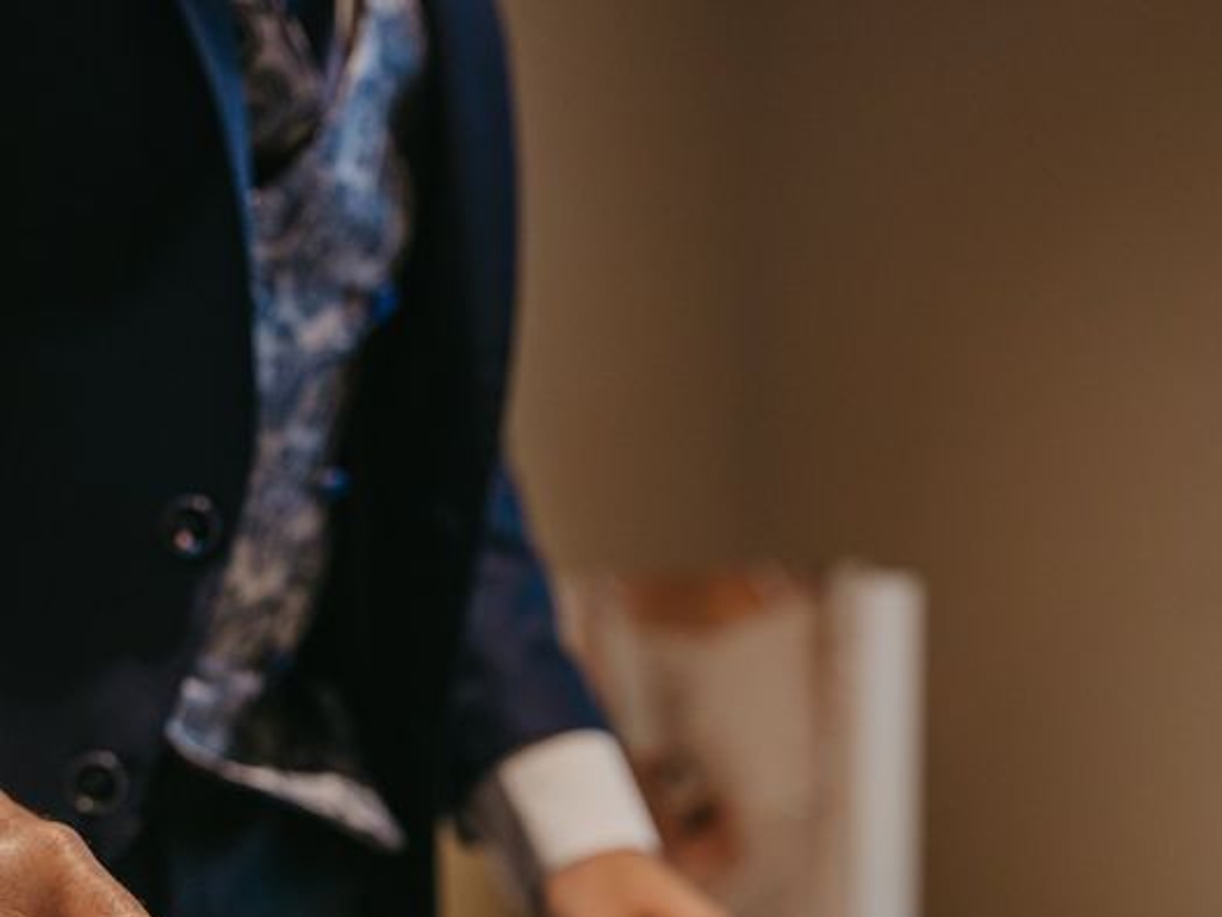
Find the true width of the white shirt cuff. Answer in meters.
Answer: 0.076m
